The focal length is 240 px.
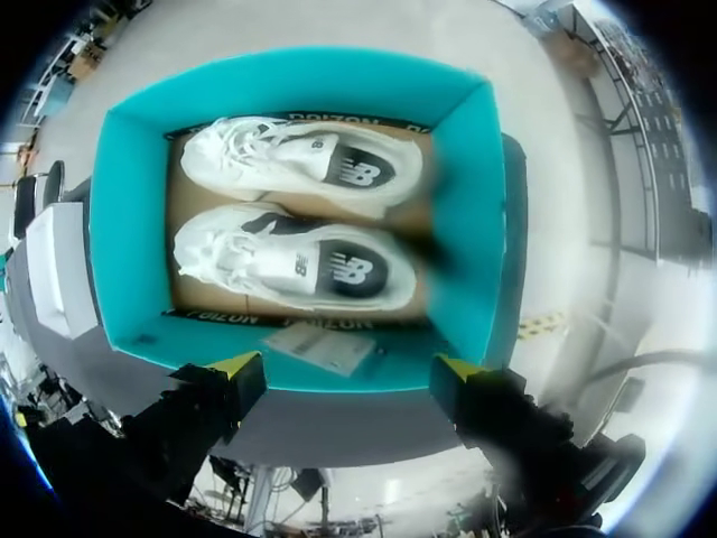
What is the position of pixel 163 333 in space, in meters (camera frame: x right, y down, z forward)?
(-0.233, 0.078, 0.217)

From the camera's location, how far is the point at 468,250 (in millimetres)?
212

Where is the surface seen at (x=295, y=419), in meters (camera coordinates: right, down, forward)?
(-0.103, 0.274, 0.364)

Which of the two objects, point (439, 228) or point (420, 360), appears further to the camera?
point (439, 228)

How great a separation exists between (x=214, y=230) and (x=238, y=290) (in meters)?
0.07

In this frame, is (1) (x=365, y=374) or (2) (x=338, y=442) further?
(2) (x=338, y=442)

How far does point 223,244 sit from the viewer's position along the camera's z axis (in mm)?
202

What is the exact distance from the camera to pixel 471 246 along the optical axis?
207mm

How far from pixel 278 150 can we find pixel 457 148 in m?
0.18

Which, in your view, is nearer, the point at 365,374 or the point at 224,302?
the point at 365,374

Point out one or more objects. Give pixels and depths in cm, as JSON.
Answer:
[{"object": "shoebox", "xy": [475, 202], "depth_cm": 19.2}]

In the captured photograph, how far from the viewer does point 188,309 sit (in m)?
0.30

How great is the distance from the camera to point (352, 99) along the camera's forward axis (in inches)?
8.19

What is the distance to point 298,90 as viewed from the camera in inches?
7.29

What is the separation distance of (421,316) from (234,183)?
0.29 meters

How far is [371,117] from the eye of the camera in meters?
0.25

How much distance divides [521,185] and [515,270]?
0.15 metres

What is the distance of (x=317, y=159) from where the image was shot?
0.19m
